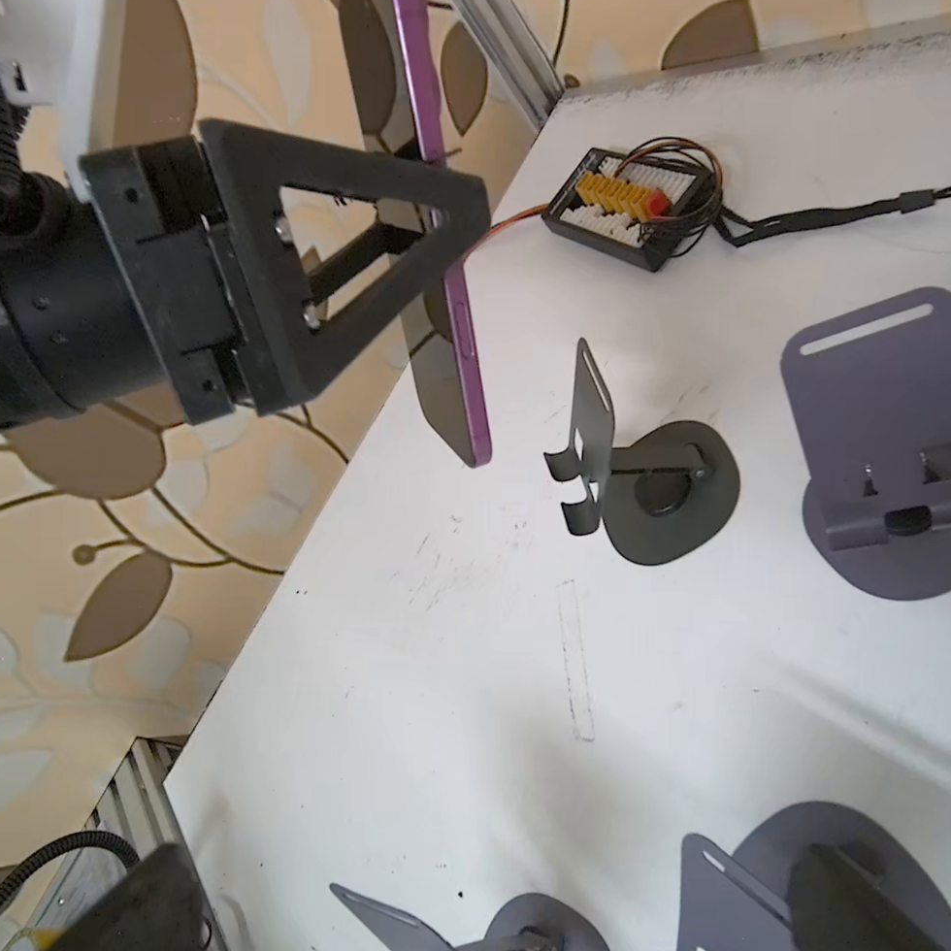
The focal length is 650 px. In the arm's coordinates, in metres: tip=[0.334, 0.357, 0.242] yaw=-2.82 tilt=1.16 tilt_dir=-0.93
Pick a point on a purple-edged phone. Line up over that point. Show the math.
Purple-edged phone: pixel (383, 4)
Where the gripper would land: (842, 935)
Gap right in the picture ~ -0.007 m
Gap up in the picture ~ 0.200 m
Picture right, in the arm's axes = (cos(yaw), sin(yaw)) = (cos(-2.82), sin(-2.82)) = (-0.949, -0.316)
Picture up, in the arm's axes = (-sin(yaw), cos(yaw)) = (0.316, -0.949)
Move = gap right * picture right + gap up * picture up = -0.007 * (-0.949, -0.316) + 0.200 * (0.316, -0.949) = (0.070, -0.188) m
New position = tip + move = (0.334, 0.357) + (0.070, -0.188) = (0.404, 0.169) m
Length of the move = sqrt(0.070**2 + (-0.188)**2) = 0.201 m
Lined up already (within 0.02 m)? 0.201 >= 0.02, so no
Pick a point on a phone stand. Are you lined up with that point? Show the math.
Phone stand: pixel (913, 506)
Where the gripper would land: (842, 935)
Gap right in the picture ~ 0.074 m
Gap up in the picture ~ 0.130 m
Picture right, in the arm's axes = (cos(yaw), sin(yaw)) = (cos(-2.82), sin(-2.82)) = (-0.949, -0.316)
Picture up, in the arm's axes = (-sin(yaw), cos(yaw)) = (0.316, -0.949)
Move = gap right * picture right + gap up * picture up = 0.074 * (-0.949, -0.316) + 0.130 * (0.316, -0.949) = (-0.029, -0.147) m
New position = tip + move = (0.334, 0.357) + (-0.029, -0.147) = (0.305, 0.210) m
Length of the move = sqrt((-0.029)**2 + (-0.147)**2) = 0.150 m
Lined up (within 0.02 m)? 0.150 >= 0.02, so no
